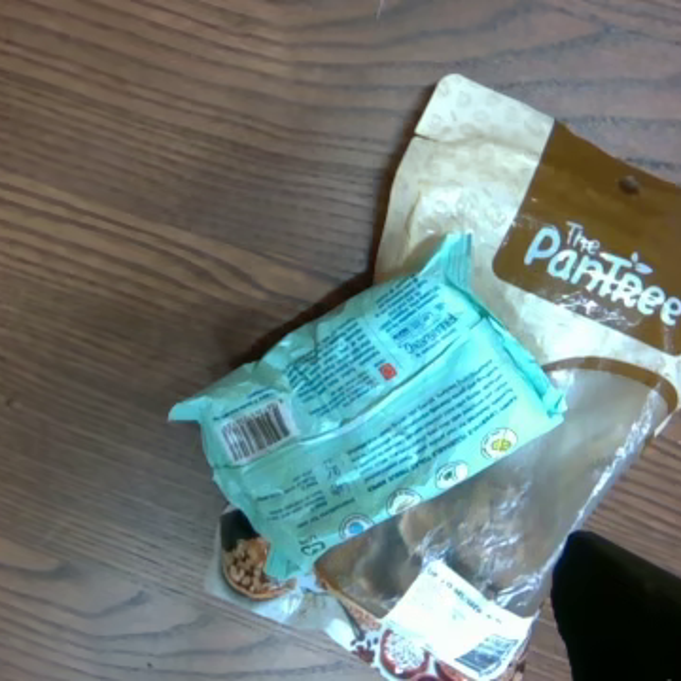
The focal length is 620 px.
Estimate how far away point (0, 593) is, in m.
0.292
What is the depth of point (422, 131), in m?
0.222
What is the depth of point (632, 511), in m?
0.253
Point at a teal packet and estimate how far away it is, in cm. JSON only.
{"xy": [396, 396], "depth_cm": 21.4}
